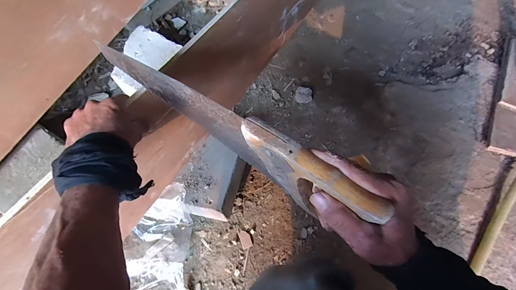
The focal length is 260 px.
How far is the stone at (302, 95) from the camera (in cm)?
79.3
